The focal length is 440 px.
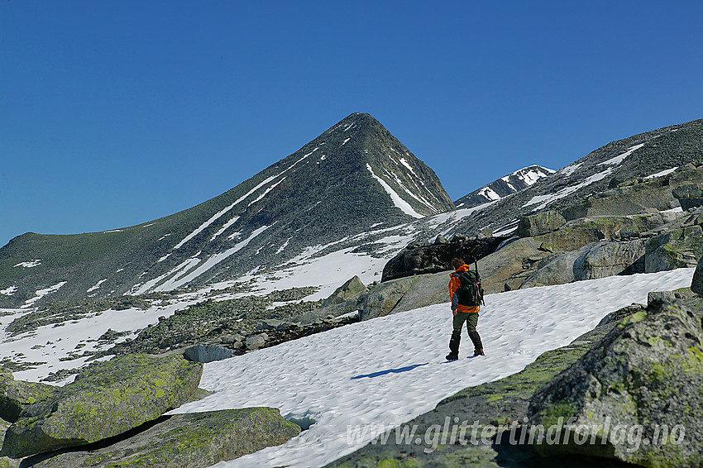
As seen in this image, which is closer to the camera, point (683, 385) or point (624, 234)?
point (683, 385)

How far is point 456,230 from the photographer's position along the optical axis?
57.6m

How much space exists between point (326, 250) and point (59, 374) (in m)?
46.2

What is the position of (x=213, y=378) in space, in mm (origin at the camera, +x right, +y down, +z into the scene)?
(-4904, 5139, 15578)

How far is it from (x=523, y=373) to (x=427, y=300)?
12.8 meters

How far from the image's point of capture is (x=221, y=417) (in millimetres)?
7852

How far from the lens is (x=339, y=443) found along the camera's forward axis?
20.0 ft

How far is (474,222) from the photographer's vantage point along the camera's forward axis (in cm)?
5641

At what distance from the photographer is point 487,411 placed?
5.29 m

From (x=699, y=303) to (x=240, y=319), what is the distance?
85.5ft

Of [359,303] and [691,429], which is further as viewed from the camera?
[359,303]

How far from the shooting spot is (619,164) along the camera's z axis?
53031 mm

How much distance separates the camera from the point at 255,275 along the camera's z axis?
54.4 meters

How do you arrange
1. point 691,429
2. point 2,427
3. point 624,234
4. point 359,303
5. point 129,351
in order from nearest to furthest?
point 691,429, point 2,427, point 624,234, point 359,303, point 129,351

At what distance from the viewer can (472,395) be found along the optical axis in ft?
20.1

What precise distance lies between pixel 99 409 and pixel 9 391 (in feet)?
15.9

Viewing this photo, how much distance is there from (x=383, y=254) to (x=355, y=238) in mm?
23950

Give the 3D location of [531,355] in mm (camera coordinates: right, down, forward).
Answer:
(3723, 2508, 9055)

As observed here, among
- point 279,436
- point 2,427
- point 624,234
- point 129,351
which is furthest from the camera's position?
point 129,351

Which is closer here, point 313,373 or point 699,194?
point 313,373

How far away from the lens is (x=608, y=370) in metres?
3.80

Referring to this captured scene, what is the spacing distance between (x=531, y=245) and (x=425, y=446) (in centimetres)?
1819

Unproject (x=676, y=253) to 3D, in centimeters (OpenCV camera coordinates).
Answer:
(1059, 63, 1423)
